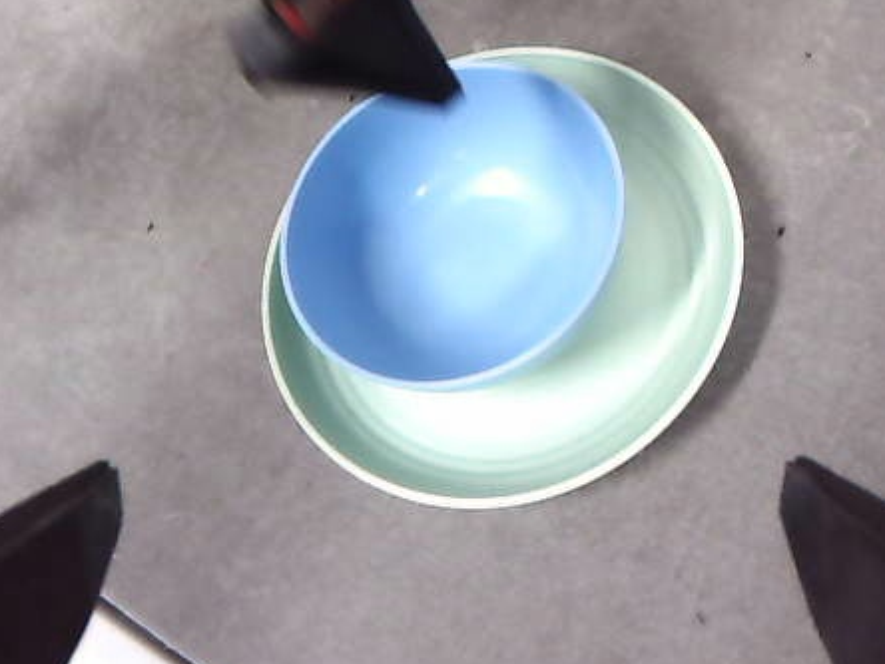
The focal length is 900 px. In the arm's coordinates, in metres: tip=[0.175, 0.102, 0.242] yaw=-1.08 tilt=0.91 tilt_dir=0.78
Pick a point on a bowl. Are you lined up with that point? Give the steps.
Bowl: pixel (455, 224)
Going straight down, the gripper lands at: (676, 649)
Offset right in the image: about -0.073 m
Offset up in the image: about 0.173 m
Image right, in the arm's axes = (cos(yaw), sin(yaw)) = (cos(-1.08), sin(-1.08)) = (0.471, -0.882)
Image up, in the arm's axes = (-sin(yaw), cos(yaw)) = (0.882, 0.471)
Move = offset right * image right + offset up * image up = -0.073 * (0.471, -0.882) + 0.173 * (0.882, 0.471) = (0.118, 0.146) m
Target = tip + move = (0.175, 0.102) + (0.118, 0.146) = (0.293, 0.248) m
Distance to move = sqrt(0.118^2 + 0.146^2) = 0.188 m
Lined up (within 0.02 m)? 0.188 >= 0.02, so no
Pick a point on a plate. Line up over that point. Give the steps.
Plate: pixel (666, 296)
Going straight down, the gripper lands at: (676, 649)
Offset right in the image: about 0.012 m
Offset up in the image: about 0.129 m
Image right, in the arm's axes = (cos(yaw), sin(yaw)) = (cos(-1.08), sin(-1.08)) = (0.471, -0.882)
Image up, in the arm's axes = (-sin(yaw), cos(yaw)) = (0.882, 0.471)
Move = offset right * image right + offset up * image up = 0.012 * (0.471, -0.882) + 0.129 * (0.882, 0.471) = (0.119, 0.050) m
Target = tip + move = (0.175, 0.102) + (0.119, 0.050) = (0.294, 0.152) m
Distance to move = sqrt(0.119^2 + 0.050^2) = 0.129 m
Already lined up (within 0.02 m)? 0.129 >= 0.02, so no
